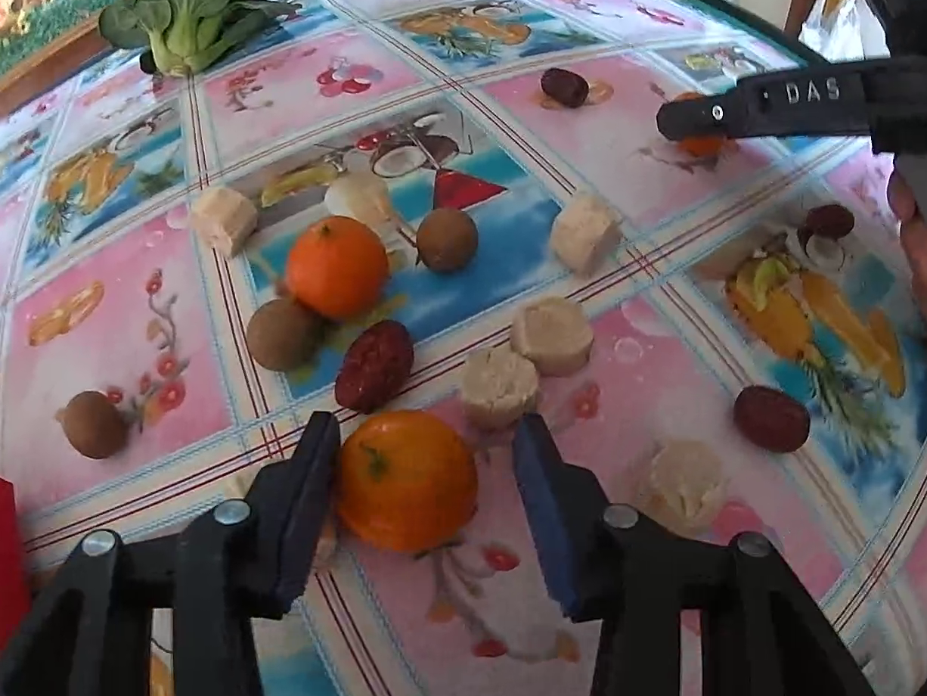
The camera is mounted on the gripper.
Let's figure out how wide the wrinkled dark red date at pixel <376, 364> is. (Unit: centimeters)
Maybe 1.8 cm.
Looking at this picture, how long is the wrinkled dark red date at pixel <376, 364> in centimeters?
That's around 2.9 cm.
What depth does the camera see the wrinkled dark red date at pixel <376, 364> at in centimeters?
Close to 13.0 cm.
